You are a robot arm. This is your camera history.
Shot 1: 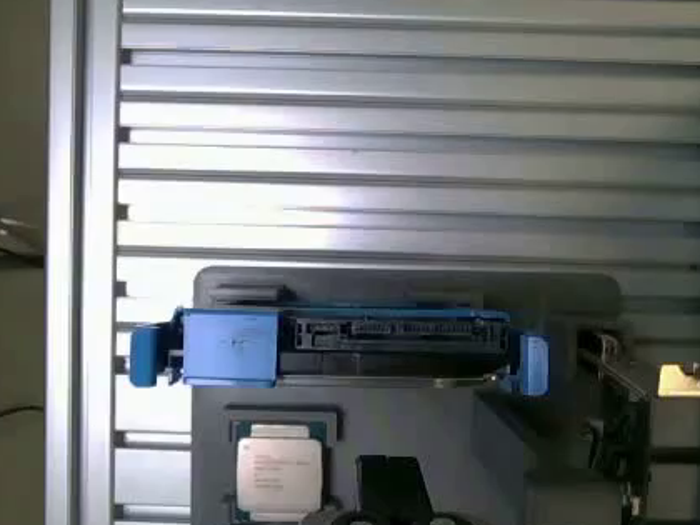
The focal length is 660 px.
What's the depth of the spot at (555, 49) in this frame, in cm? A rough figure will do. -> 34 cm
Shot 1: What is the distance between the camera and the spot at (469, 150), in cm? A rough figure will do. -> 34 cm
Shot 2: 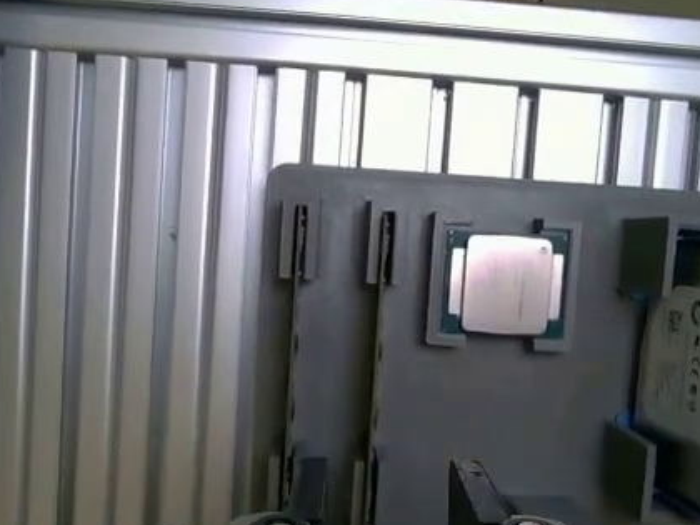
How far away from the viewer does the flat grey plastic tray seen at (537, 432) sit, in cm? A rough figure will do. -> 30 cm
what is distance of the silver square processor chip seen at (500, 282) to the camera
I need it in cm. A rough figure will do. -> 28 cm
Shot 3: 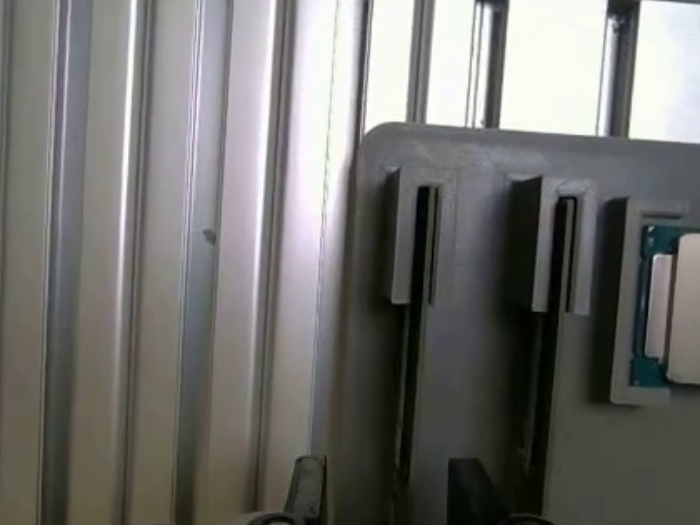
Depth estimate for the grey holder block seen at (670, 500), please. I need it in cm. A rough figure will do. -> 19 cm
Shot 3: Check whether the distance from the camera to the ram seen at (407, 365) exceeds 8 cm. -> yep
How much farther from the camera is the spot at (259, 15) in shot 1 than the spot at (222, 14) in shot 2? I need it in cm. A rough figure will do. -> 5 cm
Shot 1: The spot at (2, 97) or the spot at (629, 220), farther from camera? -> the spot at (2, 97)
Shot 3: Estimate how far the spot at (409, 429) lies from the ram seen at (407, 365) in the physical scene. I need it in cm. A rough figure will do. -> 2 cm
